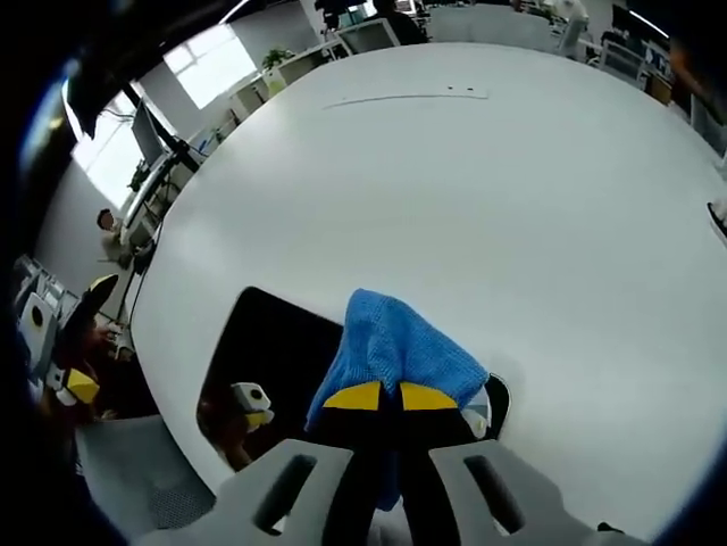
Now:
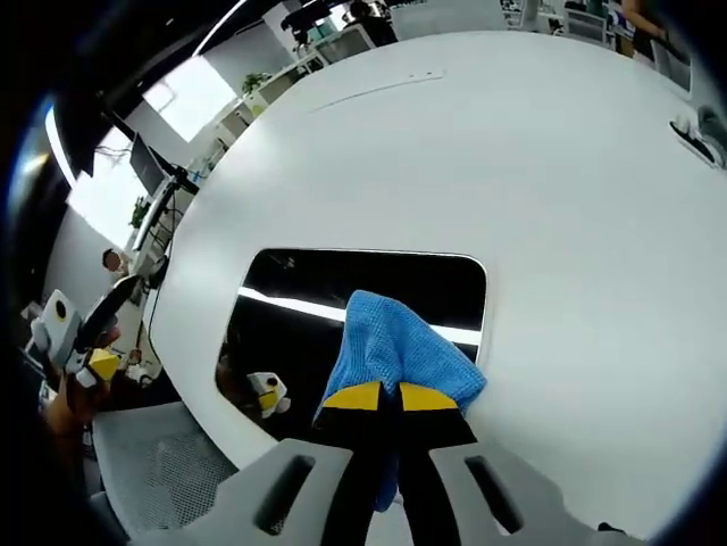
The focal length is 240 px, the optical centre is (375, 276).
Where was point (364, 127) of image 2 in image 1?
[385, 143]
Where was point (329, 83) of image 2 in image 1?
[350, 78]
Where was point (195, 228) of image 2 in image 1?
[189, 212]
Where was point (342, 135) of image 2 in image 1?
[358, 148]
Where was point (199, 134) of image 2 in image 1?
[212, 103]
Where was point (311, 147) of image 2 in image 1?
[322, 153]
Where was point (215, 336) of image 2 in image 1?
[196, 357]
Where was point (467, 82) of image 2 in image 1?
[507, 111]
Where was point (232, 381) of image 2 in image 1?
[214, 415]
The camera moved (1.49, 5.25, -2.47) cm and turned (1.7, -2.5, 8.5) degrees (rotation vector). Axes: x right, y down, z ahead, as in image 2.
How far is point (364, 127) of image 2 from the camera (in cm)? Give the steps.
Match in image 1: (385, 143)
Lens distortion: too large to triangulate
Depth ≈ 28.0 cm
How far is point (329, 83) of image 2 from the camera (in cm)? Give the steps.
Match in image 1: (350, 78)
Lens distortion: too large to triangulate
Depth ≈ 51.5 cm
